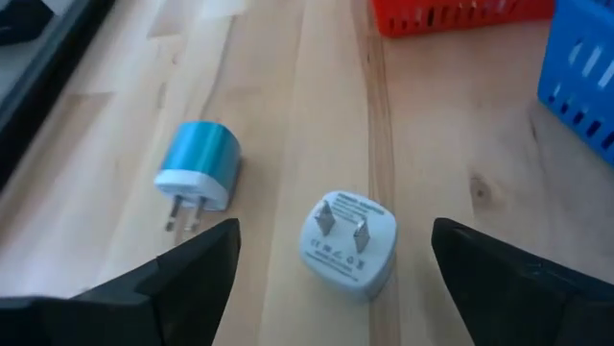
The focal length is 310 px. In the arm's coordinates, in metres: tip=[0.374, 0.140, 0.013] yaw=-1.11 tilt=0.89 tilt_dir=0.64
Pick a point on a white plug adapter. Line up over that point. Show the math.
White plug adapter: pixel (349, 243)
Going straight down, the gripper lands at: (338, 230)
Error right in the picture ≈ 0.004 m
Error up in the picture ≈ -0.006 m
Picture right, in the arm's axes = (cos(yaw), sin(yaw)) = (cos(-1.11), sin(-1.11)) = (0.445, -0.896)
Picture up, in the arm's axes = (-sin(yaw), cos(yaw)) = (0.896, 0.445)
Move = error right × picture right + error up × picture up = 0.004 × (0.445, -0.896) + (-0.006) × (0.896, 0.445) = (-0.004, -0.006) m
New position = tip + move = (0.374, 0.140) + (-0.004, -0.006) = (0.370, 0.134) m
Distance to move = √((-0.004)² + (-0.006)²) = 0.007 m
Lined up before the move (within 0.02 m)? 0.007 < 0.02, so yes
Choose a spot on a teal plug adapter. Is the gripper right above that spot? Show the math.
Teal plug adapter: pixel (200, 168)
Going straight down, the gripper lands at: (338, 230)
Error right in the picture ≈ -0.060 m
Error up in the picture ≈ 0.033 m
Picture right, in the arm's axes = (cos(yaw), sin(yaw)) = (cos(-1.11), sin(-1.11)) = (0.445, -0.896)
Picture up, in the arm's axes = (-sin(yaw), cos(yaw)) = (0.896, 0.445)
Move = error right × picture right + error up × picture up = -0.060 × (0.445, -0.896) + 0.033 × (0.896, 0.445) = (0.003, 0.068) m
New position = tip + move = (0.374, 0.140) + (0.003, 0.068) = (0.377, 0.208) m
Distance to move = √(0.003² + 0.068²) = 0.068 m
Lined up (within 0.02 m)? 0.068 ≥ 0.02, so no
